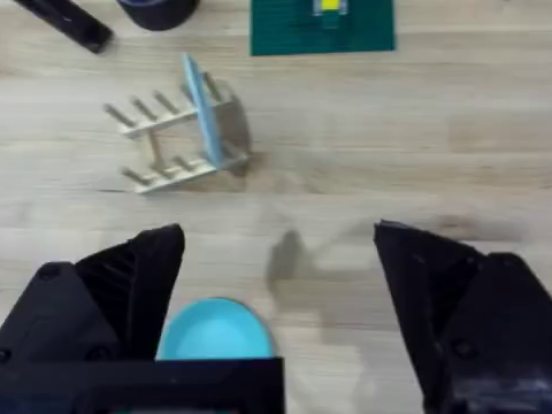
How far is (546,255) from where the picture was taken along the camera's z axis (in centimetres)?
41.1

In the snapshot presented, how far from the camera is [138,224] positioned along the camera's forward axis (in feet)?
1.501

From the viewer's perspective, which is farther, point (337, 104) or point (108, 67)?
point (108, 67)

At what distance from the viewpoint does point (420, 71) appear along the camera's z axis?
450mm

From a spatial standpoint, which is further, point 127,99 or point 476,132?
point 127,99

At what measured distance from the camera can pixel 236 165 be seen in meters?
0.448

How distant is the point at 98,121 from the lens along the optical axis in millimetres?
479

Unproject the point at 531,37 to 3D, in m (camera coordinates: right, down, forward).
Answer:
(0.272, -0.181, 0.444)

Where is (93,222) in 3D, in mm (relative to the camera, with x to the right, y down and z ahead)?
(-201, 17, 463)

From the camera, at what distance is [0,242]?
47.1 cm

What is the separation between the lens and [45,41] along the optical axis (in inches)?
19.67

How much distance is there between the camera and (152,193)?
1.516 feet

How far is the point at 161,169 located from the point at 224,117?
89 millimetres

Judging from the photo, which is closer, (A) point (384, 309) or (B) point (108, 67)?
(A) point (384, 309)

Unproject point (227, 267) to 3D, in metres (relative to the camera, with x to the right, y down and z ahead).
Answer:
(-0.051, 0.063, 0.442)

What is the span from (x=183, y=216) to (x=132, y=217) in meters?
0.057

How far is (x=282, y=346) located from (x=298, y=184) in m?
0.167

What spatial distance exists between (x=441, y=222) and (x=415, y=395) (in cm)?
16.9

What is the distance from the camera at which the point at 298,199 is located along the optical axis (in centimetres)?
44.4

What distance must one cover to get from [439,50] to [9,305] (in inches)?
21.40

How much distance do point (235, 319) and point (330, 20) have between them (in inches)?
12.17
